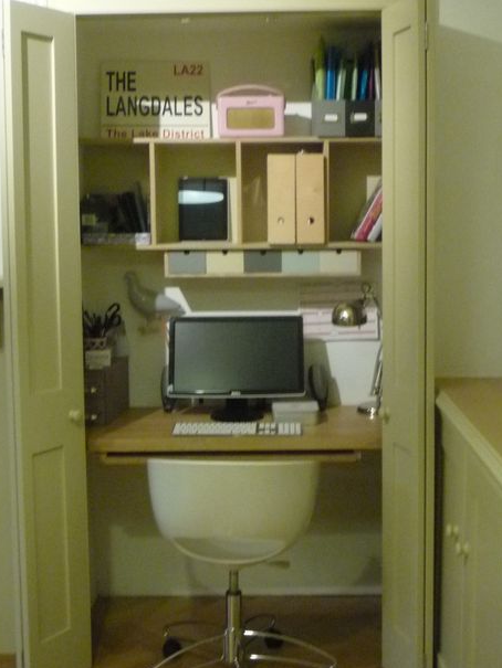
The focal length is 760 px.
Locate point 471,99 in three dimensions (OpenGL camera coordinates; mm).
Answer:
(736, 782, -2474)

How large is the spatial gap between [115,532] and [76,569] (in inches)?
18.4

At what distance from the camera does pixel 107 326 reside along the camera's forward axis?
2.84m

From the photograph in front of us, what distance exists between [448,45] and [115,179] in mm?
1296

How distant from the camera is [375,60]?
8.47 ft

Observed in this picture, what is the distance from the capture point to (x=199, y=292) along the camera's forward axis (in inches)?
115

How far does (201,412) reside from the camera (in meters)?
2.84

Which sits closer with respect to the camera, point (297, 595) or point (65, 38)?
point (65, 38)

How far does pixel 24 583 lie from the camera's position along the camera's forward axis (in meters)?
2.48

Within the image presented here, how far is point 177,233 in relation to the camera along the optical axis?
286 centimetres

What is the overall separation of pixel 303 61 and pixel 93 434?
5.08 ft

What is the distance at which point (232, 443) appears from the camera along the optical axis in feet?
8.23

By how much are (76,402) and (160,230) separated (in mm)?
702

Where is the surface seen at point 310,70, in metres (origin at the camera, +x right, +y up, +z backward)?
(0.22, 0.98, -2.78)

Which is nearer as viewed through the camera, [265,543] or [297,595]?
[265,543]

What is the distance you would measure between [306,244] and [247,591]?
1.42 m

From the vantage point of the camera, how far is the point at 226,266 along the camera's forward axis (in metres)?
2.67

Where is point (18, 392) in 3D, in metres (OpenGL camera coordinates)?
(-0.71, -0.18, -2.39)

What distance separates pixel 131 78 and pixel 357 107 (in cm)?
86

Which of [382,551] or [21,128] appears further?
[382,551]

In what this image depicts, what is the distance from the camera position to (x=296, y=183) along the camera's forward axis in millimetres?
2585
